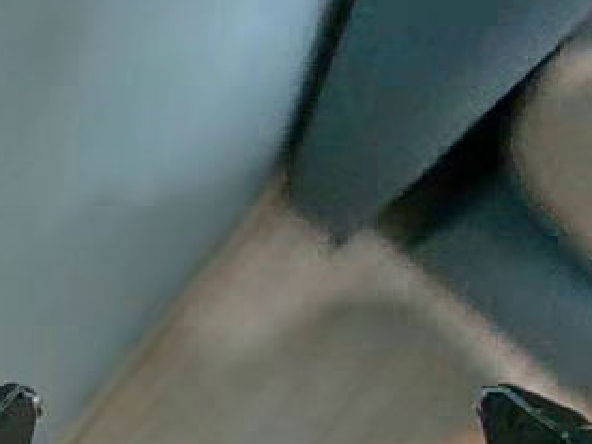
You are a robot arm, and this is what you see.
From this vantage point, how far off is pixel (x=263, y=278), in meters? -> 0.704 meters.
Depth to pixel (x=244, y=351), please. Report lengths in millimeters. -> 688 millimeters.
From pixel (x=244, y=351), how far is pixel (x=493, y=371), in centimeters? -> 22.9 centimeters.
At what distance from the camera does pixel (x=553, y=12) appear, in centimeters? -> 32.2 centimeters.
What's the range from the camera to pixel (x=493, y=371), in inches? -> 28.1 inches.
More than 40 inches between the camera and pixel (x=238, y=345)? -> No.
